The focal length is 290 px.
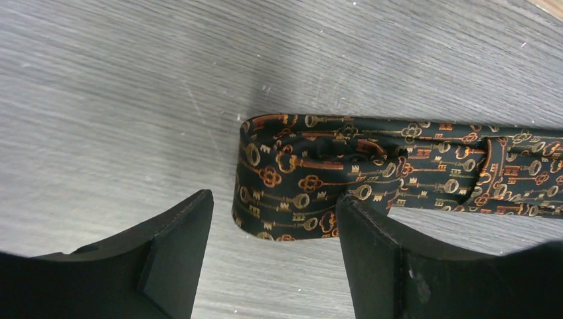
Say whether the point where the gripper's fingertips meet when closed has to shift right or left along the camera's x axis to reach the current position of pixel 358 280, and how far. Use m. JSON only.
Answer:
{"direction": "right", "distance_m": 0.034}

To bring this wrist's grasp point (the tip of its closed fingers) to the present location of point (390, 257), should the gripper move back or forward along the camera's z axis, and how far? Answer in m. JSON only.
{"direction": "back", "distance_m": 0.069}

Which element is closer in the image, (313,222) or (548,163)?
(313,222)

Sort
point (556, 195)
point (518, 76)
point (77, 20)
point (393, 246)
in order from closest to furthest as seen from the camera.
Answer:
point (393, 246)
point (77, 20)
point (518, 76)
point (556, 195)

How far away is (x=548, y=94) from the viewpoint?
180 millimetres

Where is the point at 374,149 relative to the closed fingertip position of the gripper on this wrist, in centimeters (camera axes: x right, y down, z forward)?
(5.7, -2.6, 1.2)

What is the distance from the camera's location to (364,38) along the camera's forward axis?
0.505ft

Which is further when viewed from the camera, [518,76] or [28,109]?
[518,76]

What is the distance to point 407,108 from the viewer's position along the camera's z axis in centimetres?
17.3

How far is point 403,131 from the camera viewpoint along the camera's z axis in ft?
0.569

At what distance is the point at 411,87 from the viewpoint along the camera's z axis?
168 millimetres

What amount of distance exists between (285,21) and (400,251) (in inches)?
4.82

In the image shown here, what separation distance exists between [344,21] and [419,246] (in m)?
0.121

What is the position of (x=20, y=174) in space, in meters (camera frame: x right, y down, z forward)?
(-0.146, 0.006, 0.161)

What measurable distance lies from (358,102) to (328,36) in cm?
4.1

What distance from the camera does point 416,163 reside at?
179 mm

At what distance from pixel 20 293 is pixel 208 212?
10.1 centimetres

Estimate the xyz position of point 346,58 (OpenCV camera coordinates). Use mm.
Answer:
(37, -57, 157)

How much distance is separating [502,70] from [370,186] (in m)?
0.116

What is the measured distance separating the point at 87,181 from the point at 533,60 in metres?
0.274

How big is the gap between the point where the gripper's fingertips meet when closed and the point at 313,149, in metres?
0.034

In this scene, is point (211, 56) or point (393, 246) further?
point (211, 56)

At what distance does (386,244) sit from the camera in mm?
82

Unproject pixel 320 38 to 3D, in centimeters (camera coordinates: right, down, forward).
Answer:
(2.2, -6.6, 15.1)

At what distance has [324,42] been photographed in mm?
152

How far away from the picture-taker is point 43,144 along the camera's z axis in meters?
0.156

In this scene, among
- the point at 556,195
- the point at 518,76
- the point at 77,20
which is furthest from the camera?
the point at 556,195
